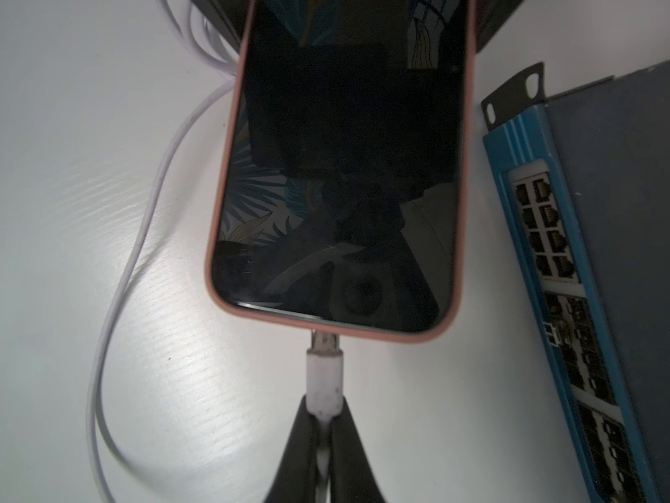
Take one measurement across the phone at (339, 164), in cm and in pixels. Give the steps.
Real size ≈ 6.5 cm
Edges: (223, 158), (466, 172)
Apparent size = √((466 − 223)² + (172 − 158)²) = 243 px
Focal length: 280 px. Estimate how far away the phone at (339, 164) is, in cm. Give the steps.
Distance from the camera = focal length × real size ÷ apparent size = 280 × 6.5 ÷ 243 = 7.5 cm
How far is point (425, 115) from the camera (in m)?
0.076
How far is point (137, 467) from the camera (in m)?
0.171
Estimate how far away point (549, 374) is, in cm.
18.9
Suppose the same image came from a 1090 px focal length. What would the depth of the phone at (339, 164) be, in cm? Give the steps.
Distance from the camera = focal length × real size ÷ apparent size = 1090 × 6.5 ÷ 243 = 29.2 cm
